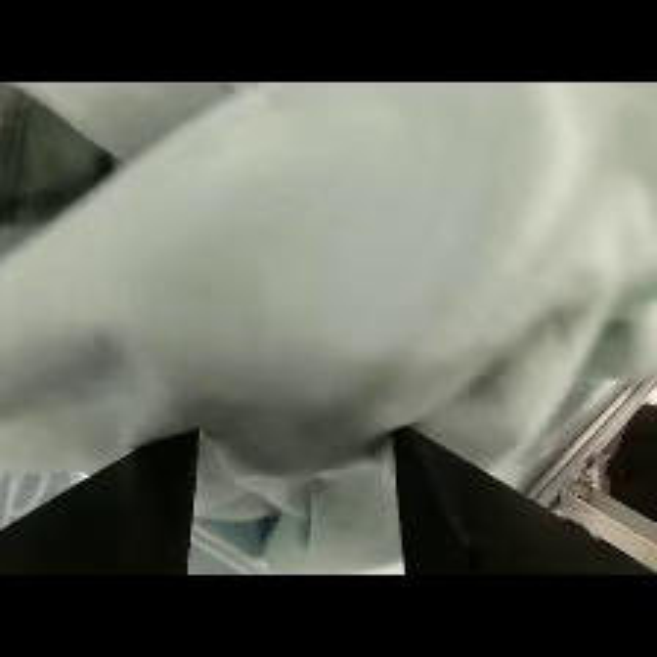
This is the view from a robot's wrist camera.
The spot at (570,400) has a depth from the camera of 480 mm.
Looking through the camera, the spot at (637,461) is about 538 mm away.
The estimated distance from the spot at (614,394) to the spot at (570,400) is 78 mm.
From where the picture was taken, the spot at (643,400) is about 577 mm away.
The range from the camera to the spot at (637,473) is 528 mm.
The camera is separated from the spot at (614,394) by 536 mm.
